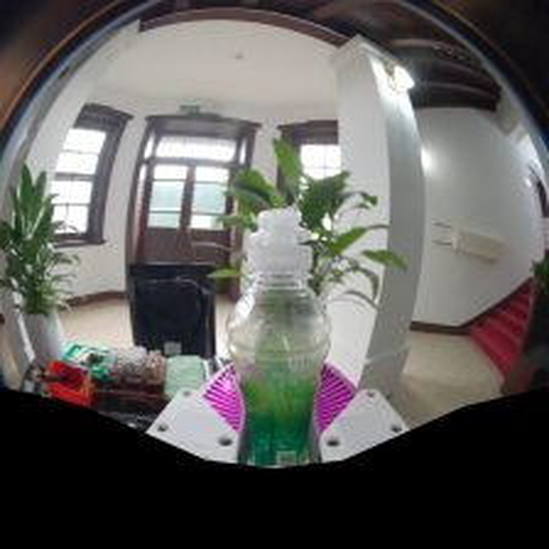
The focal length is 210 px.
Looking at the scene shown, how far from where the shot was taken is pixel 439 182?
7.304ft

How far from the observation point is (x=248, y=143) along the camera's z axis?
9.628ft

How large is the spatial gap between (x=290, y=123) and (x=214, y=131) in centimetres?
129.2

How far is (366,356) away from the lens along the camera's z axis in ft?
3.479

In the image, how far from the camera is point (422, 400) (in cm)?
110.7

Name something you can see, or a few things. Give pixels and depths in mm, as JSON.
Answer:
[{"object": "cluttered worktop", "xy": [111, 376], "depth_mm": 308}]

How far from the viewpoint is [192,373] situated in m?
0.407

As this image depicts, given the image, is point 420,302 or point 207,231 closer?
point 420,302

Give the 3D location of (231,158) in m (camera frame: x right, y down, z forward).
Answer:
(-0.761, -1.979, 3.247)

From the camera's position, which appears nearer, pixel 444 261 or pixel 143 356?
pixel 143 356

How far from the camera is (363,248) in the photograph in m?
1.098

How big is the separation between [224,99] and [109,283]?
3.499 m

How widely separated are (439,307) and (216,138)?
4.527 m

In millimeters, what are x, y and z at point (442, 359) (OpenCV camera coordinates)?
(1886, 972, 1696)

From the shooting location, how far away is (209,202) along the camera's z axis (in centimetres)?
328.8

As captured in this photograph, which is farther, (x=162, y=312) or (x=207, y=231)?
(x=207, y=231)

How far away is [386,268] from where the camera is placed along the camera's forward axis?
39.44 inches

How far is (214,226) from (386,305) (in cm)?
300.5
